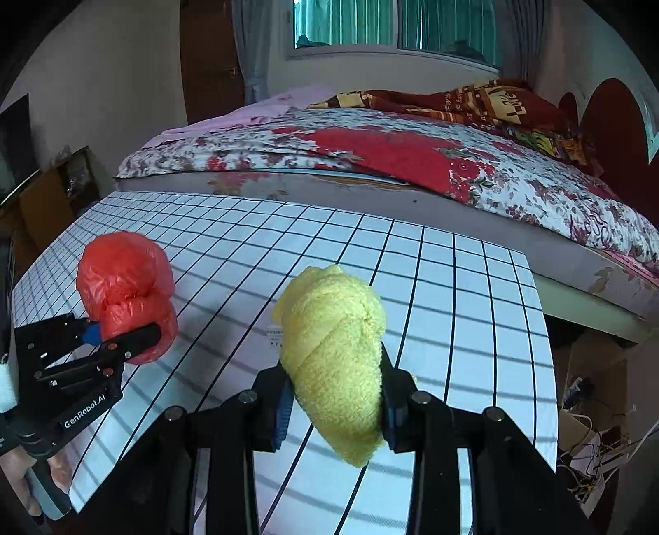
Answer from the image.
- depth at the floral cover at pixel <412, 164>: 36.9 cm.
- depth to the rolled yellow cloth at pixel <334, 329>: 9.4 cm.
- nearest pick (the red bag at pixel <124, 280>, the spot at <309, 301>): The spot at <309, 301>.
- camera depth of the spot at <248, 256>: 30.6 cm.
